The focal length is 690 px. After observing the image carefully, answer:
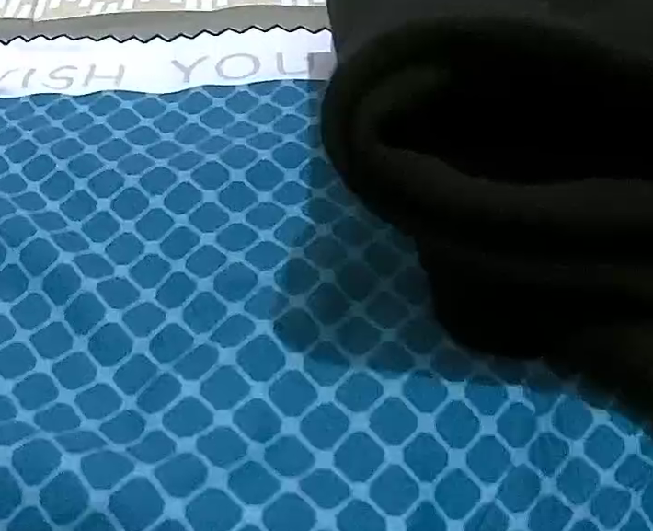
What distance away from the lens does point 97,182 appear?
7.90 inches

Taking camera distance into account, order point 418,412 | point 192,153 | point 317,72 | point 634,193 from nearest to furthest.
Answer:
1. point 634,193
2. point 418,412
3. point 192,153
4. point 317,72

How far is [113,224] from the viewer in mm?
190

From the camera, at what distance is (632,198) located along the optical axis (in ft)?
0.440

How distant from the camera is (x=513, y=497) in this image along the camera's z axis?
0.490 ft

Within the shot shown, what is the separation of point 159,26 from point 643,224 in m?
0.208

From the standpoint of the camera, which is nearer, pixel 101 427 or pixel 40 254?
pixel 101 427

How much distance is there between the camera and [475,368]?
168mm

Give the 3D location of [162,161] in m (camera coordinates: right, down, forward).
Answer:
(-0.050, -0.033, 0.208)

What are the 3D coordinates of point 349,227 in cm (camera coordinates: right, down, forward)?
(0.7, -1.1, 19.5)

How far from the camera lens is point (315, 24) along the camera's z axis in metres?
0.272

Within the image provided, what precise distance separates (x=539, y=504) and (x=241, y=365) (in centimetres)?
7.9

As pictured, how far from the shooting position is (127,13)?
0.271 meters

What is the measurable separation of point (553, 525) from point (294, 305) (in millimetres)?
84

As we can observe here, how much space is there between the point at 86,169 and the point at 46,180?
0.013 meters

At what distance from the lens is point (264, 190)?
202 millimetres

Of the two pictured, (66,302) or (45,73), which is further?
(45,73)

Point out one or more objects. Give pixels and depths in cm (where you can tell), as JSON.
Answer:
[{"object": "black pants", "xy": [612, 123]}, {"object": "patterned bedspread", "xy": [78, 353], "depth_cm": 16.1}]
